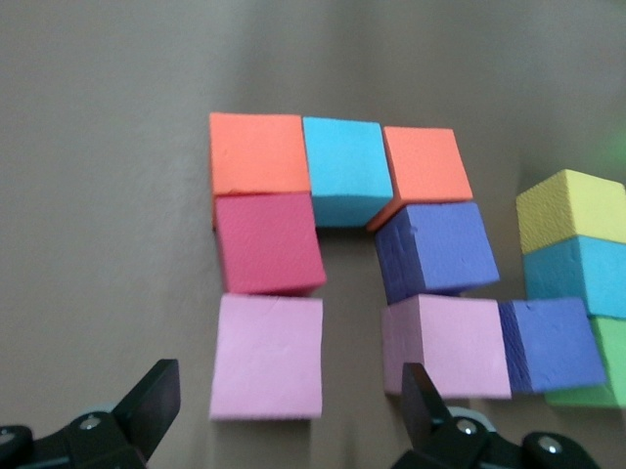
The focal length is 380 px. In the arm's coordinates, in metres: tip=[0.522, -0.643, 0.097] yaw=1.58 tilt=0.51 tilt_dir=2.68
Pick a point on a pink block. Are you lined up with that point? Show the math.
Pink block: at (268, 357)
Where the gripper would land: (277, 382)
Error right in the image ~ -0.005 m
Error up in the image ~ 0.013 m
Image right, in the arm's axes = (cos(yaw), sin(yaw)) = (cos(1.58), sin(1.58)) = (-0.009, 1.000)
Image up, in the arm's axes = (-sin(yaw), cos(yaw)) = (-1.000, -0.009)
Move = error right * image right + error up * image up = -0.005 * (-0.009, 1.000) + 0.013 * (-1.000, -0.009) = (-0.013, -0.005) m
New position = tip + move = (0.522, -0.643) + (-0.013, -0.005) = (0.509, -0.648) m
Length of the move = sqrt((-0.013)**2 + (-0.005)**2) = 0.014 m
Lined up (within 0.02 m)? 0.014 < 0.02, so yes
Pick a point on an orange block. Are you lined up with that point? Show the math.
Orange block: at (426, 170)
Where the gripper would land: (277, 382)
Error right in the image ~ 0.106 m
Error up in the image ~ 0.143 m
Image right, in the arm's axes = (cos(yaw), sin(yaw)) = (cos(1.58), sin(1.58)) = (-0.009, 1.000)
Image up, in the arm's axes = (-sin(yaw), cos(yaw)) = (-1.000, -0.009)
Move = error right * image right + error up * image up = 0.106 * (-0.009, 1.000) + 0.143 * (-1.000, -0.009) = (-0.144, 0.105) m
New position = tip + move = (0.522, -0.643) + (-0.144, 0.105) = (0.378, -0.538) m
Length of the move = sqrt((-0.144)**2 + 0.105**2) = 0.178 m
Lined up (within 0.02 m)? 0.178 >= 0.02, so no
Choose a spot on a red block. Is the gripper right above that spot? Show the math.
Red block: at (270, 254)
Where the gripper would land: (277, 382)
Error right in the image ~ -0.005 m
Error up in the image ~ 0.072 m
Image right, in the arm's axes = (cos(yaw), sin(yaw)) = (cos(1.58), sin(1.58)) = (-0.009, 1.000)
Image up, in the arm's axes = (-sin(yaw), cos(yaw)) = (-1.000, -0.009)
Move = error right * image right + error up * image up = -0.005 * (-0.009, 1.000) + 0.072 * (-1.000, -0.009) = (-0.072, -0.006) m
New position = tip + move = (0.522, -0.643) + (-0.072, -0.006) = (0.450, -0.649) m
Length of the move = sqrt((-0.072)**2 + (-0.006)**2) = 0.072 m
Lined up (within 0.02 m)? 0.072 >= 0.02, so no
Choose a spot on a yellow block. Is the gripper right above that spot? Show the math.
Yellow block: at (572, 204)
Where the gripper would land: (277, 382)
Error right in the image ~ 0.238 m
Error up in the image ~ 0.131 m
Image right, in the arm's axes = (cos(yaw), sin(yaw)) = (cos(1.58), sin(1.58)) = (-0.009, 1.000)
Image up, in the arm's axes = (-sin(yaw), cos(yaw)) = (-1.000, -0.009)
Move = error right * image right + error up * image up = 0.238 * (-0.009, 1.000) + 0.131 * (-1.000, -0.009) = (-0.133, 0.237) m
New position = tip + move = (0.522, -0.643) + (-0.133, 0.237) = (0.389, -0.406) m
Length of the move = sqrt((-0.133)**2 + 0.237**2) = 0.272 m
Lined up (within 0.02 m)? 0.272 >= 0.02, so no
